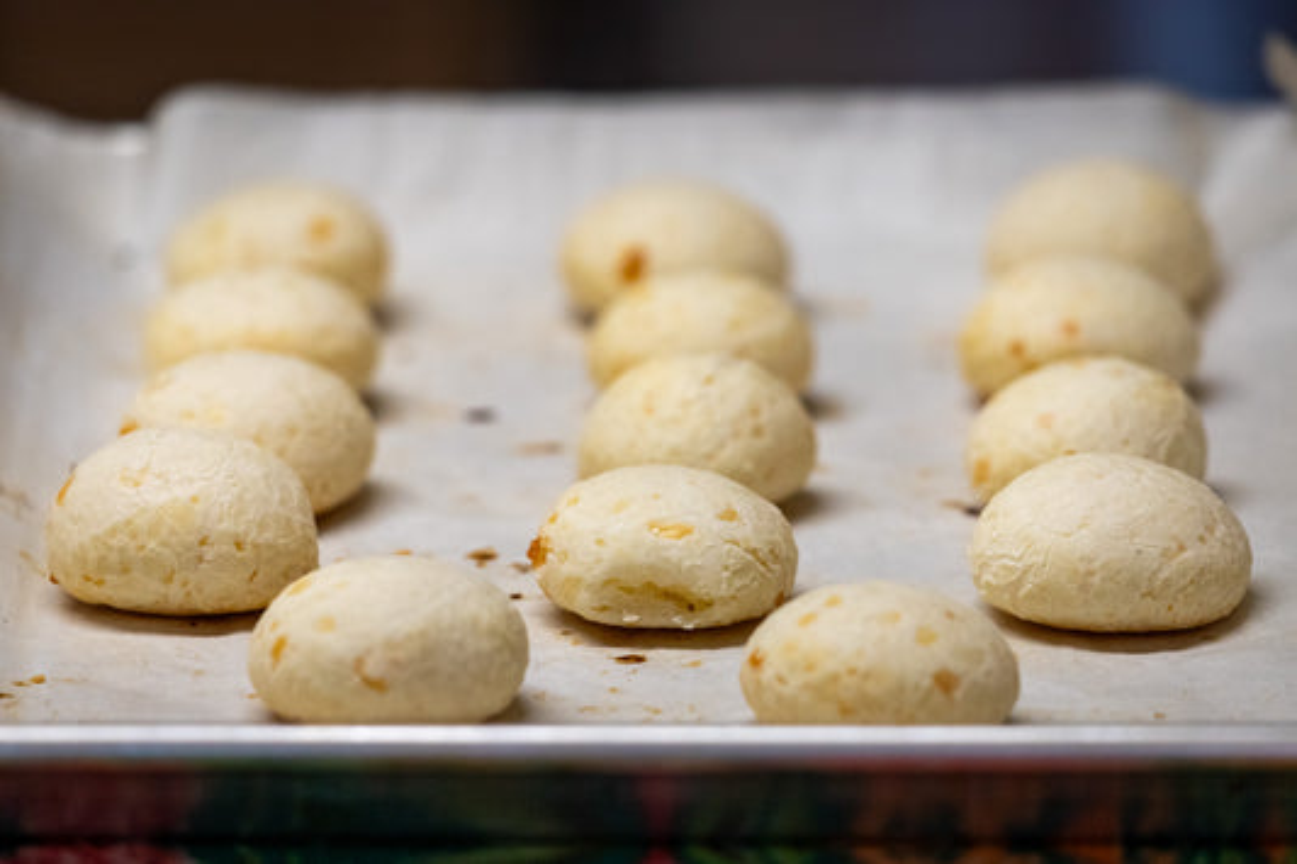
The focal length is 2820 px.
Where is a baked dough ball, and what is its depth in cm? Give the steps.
Pixel: (877, 660)
Opposite edges: (745, 655), (1015, 663)
Apparent span = √((1015 − 745)² + (663 − 655)²) = 270 px
Actual span ≈ 5.5 cm
Depth = focal length × actual span / apparent span = 2820 × 5.5 / 270 = 57.4 cm
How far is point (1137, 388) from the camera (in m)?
0.71
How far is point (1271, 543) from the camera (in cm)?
69.4
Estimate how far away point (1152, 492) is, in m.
0.65
